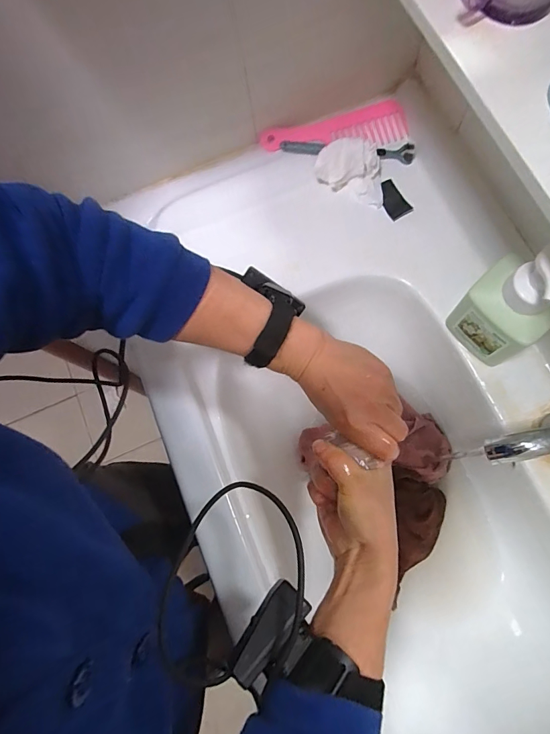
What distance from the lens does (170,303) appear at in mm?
327

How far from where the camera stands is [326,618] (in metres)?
0.311

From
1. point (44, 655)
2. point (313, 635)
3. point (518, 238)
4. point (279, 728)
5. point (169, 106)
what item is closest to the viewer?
point (44, 655)

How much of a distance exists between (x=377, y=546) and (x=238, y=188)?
0.489 meters

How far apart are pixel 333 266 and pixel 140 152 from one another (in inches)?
12.11

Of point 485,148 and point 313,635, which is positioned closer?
point 313,635

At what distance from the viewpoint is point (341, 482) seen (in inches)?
13.87

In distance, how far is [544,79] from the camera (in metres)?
0.284

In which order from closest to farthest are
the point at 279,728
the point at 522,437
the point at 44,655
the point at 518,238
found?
the point at 44,655 < the point at 279,728 < the point at 522,437 < the point at 518,238

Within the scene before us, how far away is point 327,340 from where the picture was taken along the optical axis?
0.398m

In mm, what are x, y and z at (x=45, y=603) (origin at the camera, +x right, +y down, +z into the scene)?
(-115, 121, 214)

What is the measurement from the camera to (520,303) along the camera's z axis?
367mm

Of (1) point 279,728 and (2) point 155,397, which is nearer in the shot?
(1) point 279,728

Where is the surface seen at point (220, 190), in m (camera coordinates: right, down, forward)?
(-0.070, -0.244, 0.569)

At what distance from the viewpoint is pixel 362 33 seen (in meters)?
0.487

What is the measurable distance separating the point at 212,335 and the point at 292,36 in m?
0.378

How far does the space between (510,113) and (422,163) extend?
0.283 metres

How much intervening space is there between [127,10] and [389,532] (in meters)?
0.544

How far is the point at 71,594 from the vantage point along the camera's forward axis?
23.1cm

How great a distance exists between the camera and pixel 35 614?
0.206m

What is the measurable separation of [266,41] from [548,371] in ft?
1.676

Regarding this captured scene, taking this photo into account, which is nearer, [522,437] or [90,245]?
[90,245]

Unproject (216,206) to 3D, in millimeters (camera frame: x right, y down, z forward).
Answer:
(-76, -221, 569)
